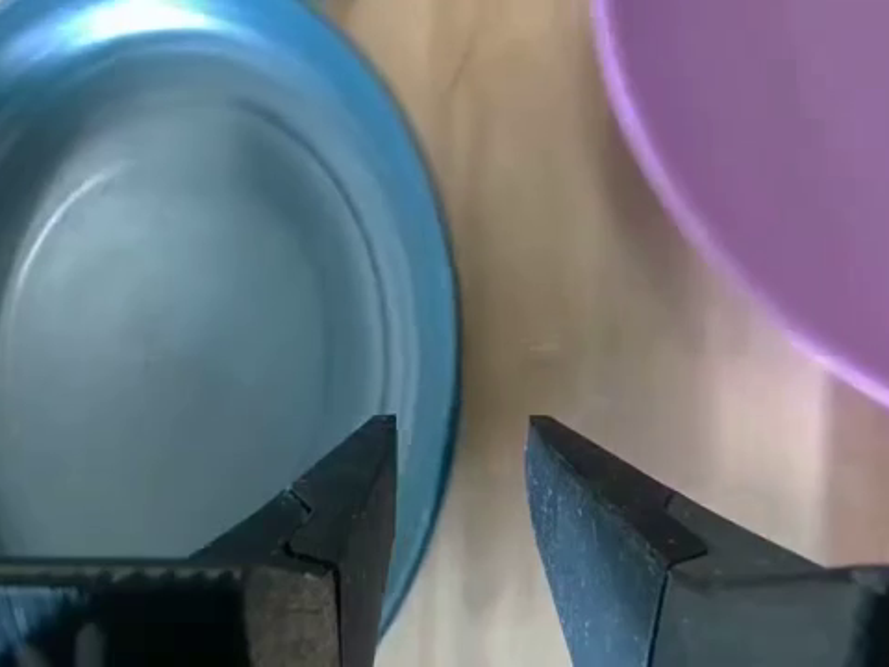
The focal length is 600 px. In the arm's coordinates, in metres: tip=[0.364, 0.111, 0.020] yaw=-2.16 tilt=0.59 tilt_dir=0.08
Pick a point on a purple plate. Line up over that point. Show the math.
Purple plate: at (812, 110)
Going straight down, the gripper lands at: (510, 434)
Error right in the picture ≈ 0.063 m
Error up in the picture ≈ 0.065 m
Picture right, in the arm's axes = (cos(yaw), sin(yaw)) = (cos(-2.16), sin(-2.16)) = (-0.556, -0.831)
Picture up, in the arm's axes = (-sin(yaw), cos(yaw)) = (0.831, -0.556)
Move = error right · picture right + error up · picture up = 0.063 · (-0.556, -0.831) + 0.065 · (0.831, -0.556) = (0.019, -0.088) m
Goal = tip + move = (0.364, 0.111) + (0.019, -0.088) = (0.383, 0.023) m
Length of the move = √(0.019² + (-0.088)²) = 0.090 m
Already lined up (within 0.02 m)? 0.090 ≥ 0.02, so no
